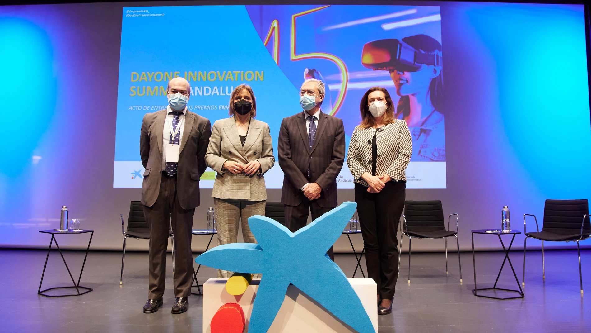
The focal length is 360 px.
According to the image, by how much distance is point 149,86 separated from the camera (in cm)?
507

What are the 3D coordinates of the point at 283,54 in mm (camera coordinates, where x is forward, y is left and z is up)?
(5051, 172, 1566)

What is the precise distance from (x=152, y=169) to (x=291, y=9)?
3.51 meters

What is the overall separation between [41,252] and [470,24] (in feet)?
22.9

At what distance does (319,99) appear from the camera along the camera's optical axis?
8.67 feet

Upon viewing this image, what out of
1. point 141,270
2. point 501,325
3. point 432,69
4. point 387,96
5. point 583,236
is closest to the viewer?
point 501,325

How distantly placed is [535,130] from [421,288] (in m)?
3.46

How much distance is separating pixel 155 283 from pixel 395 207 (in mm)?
1786

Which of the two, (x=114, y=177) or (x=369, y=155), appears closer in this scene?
(x=369, y=155)

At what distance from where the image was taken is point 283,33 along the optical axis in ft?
16.7

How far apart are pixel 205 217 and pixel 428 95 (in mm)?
3566

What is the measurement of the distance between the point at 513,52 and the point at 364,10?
227 cm

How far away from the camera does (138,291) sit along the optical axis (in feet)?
10.4

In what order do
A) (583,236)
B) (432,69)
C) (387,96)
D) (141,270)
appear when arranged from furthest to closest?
(432,69) > (141,270) > (583,236) > (387,96)

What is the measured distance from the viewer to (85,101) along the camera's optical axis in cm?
526

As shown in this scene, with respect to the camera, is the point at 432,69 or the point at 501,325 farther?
the point at 432,69

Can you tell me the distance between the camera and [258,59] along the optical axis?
5.08 meters

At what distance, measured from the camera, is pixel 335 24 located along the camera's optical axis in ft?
16.7

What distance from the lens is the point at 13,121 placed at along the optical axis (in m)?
5.36

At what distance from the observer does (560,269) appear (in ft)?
13.0

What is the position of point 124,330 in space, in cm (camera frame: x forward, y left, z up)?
(218, 103, -99)

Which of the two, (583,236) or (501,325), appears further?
(583,236)

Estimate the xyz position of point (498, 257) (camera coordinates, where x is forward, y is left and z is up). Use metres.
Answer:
(4.73, -2.66, -1.19)
